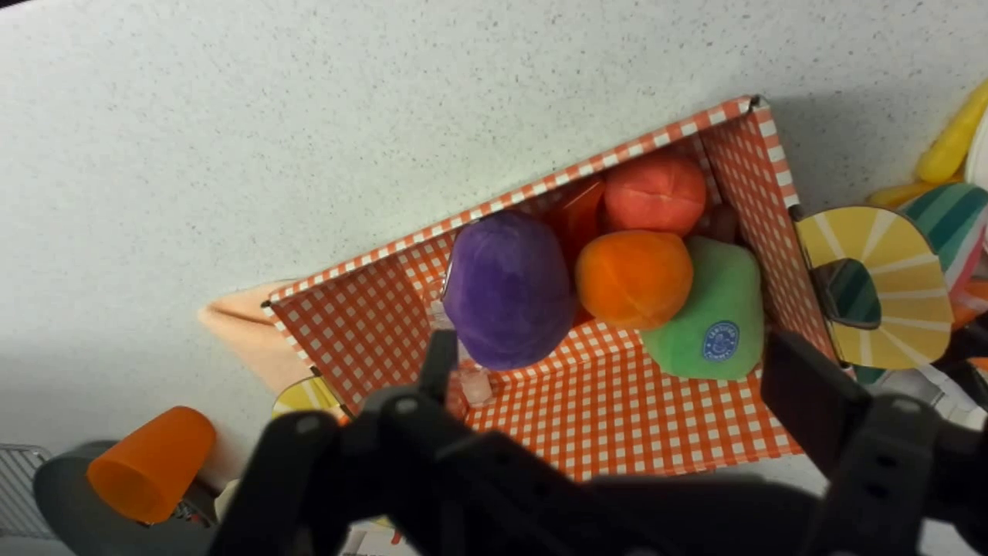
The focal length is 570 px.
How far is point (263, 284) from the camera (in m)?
0.441
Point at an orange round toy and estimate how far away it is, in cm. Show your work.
Position in the image: (633, 263)
Endpoints: (575, 273), (690, 284)
Apparent span = √((690 − 575)² + (284 − 273)²) = 116 px
Real span ≈ 5.5 cm
Depth = focal length × real span ÷ apparent span = 570 × 5.5 ÷ 116 = 27.0 cm
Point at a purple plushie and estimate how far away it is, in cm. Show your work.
Position in the image: (509, 298)
Endpoints: (445, 311), (568, 270)
Apparent span = √((568 − 445)² + (311 − 270)²) = 130 px
Real span ≈ 6.2 cm
Depth = focal length × real span ÷ apparent span = 570 × 6.2 ÷ 130 = 27.2 cm
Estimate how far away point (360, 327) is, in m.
0.357
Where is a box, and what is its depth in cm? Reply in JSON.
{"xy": [612, 418], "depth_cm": 35.2}
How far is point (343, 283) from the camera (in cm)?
35.0
